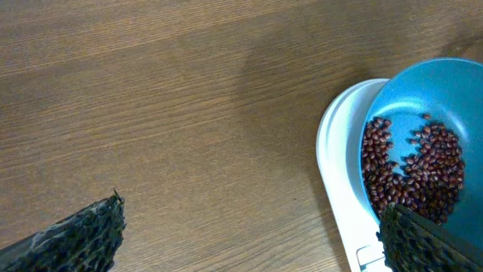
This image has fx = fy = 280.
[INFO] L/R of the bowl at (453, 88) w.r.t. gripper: right
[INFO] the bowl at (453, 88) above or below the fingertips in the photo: above
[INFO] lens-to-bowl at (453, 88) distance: 26 cm
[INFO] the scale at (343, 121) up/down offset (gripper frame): down by 5 cm
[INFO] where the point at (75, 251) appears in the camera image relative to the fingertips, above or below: below
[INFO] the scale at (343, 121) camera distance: 28 cm
